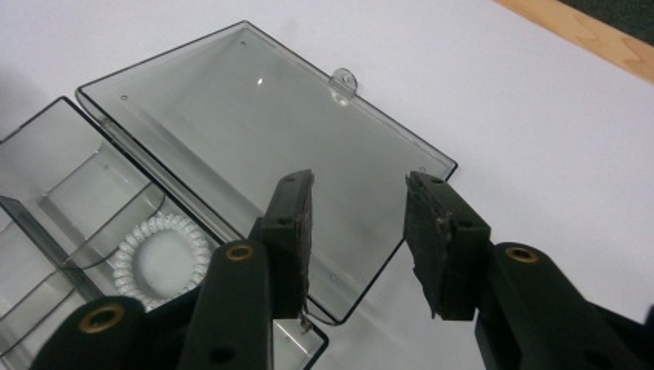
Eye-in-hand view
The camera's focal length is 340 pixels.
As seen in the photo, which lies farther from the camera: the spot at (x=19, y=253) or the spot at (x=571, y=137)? the spot at (x=571, y=137)
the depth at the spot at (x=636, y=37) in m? 0.274 metres
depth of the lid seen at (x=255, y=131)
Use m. 0.216 metres
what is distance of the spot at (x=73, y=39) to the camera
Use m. 0.243 metres
